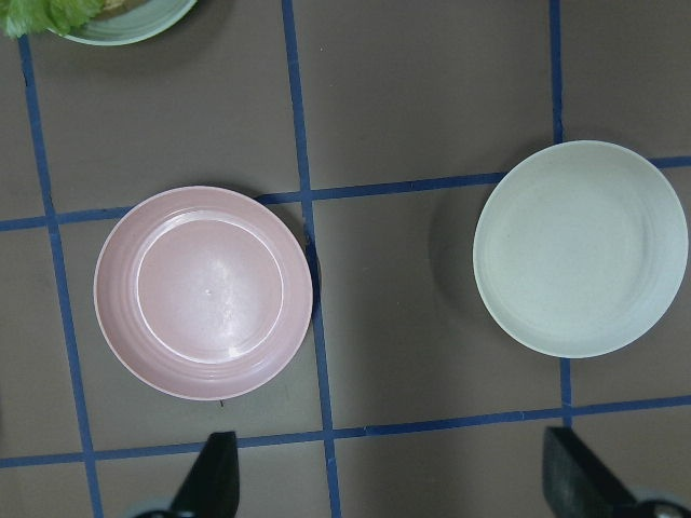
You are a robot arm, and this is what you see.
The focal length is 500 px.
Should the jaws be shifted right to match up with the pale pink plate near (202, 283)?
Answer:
no
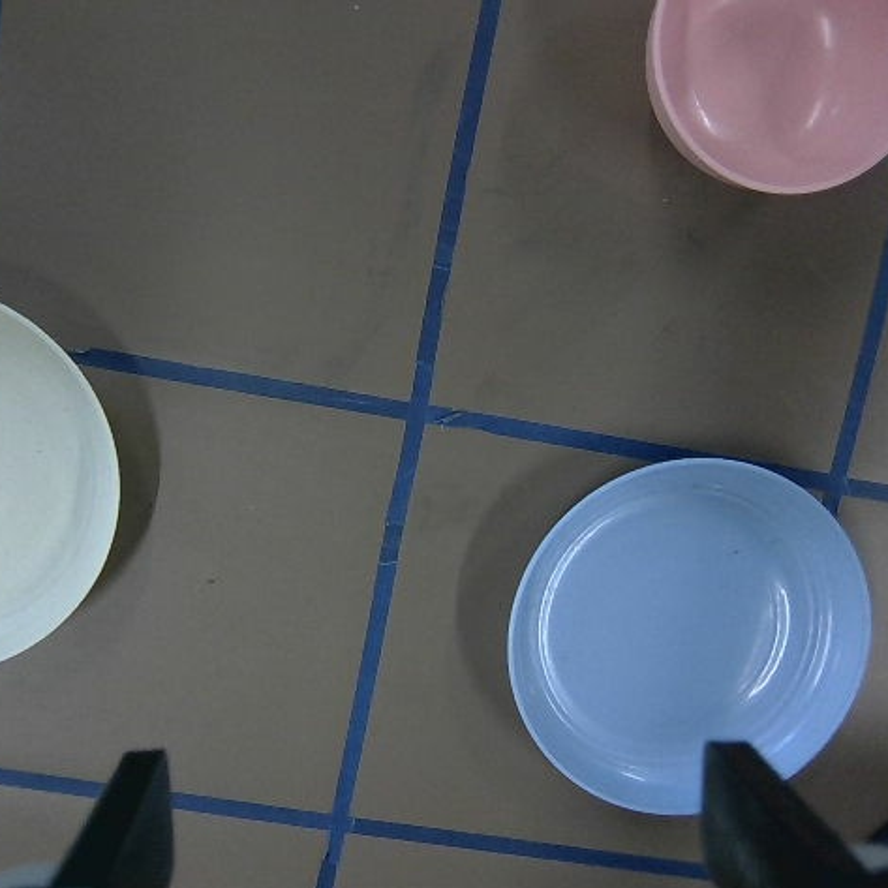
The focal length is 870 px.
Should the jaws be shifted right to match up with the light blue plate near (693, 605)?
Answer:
yes
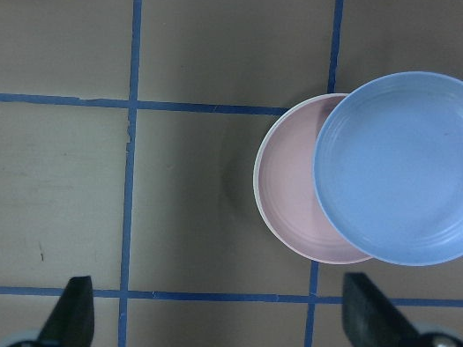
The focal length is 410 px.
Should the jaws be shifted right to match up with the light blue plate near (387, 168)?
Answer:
yes
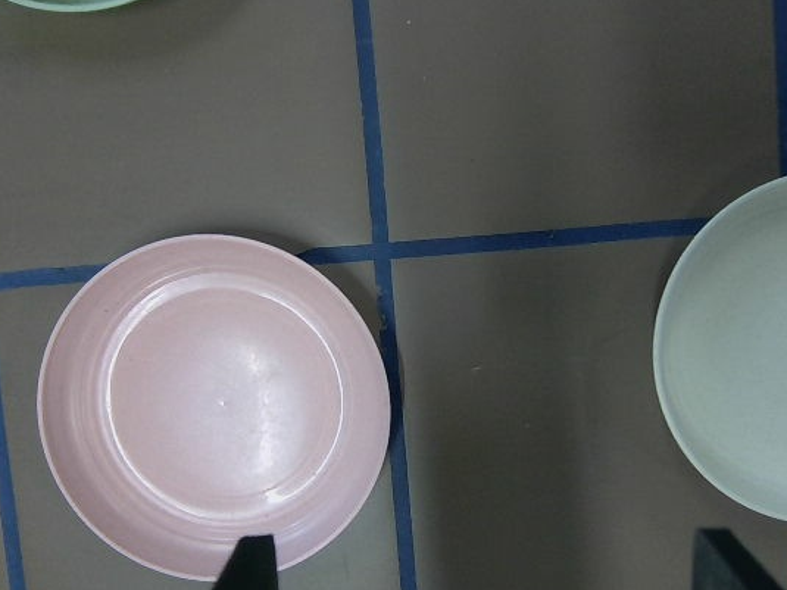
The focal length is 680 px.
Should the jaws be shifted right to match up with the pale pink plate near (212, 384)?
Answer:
no
